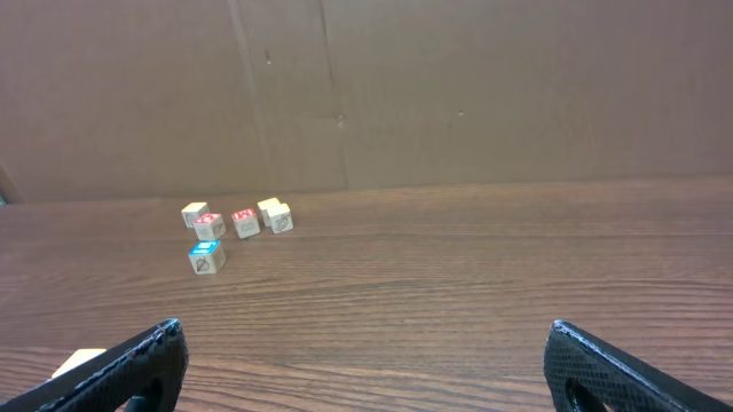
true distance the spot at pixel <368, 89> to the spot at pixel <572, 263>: 37.0 centimeters
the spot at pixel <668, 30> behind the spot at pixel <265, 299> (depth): 6.3 centimeters
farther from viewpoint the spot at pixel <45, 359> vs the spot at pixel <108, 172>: The spot at pixel <108, 172>
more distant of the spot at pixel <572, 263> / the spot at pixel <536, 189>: The spot at pixel <536, 189>
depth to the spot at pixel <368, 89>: 57.5 centimeters
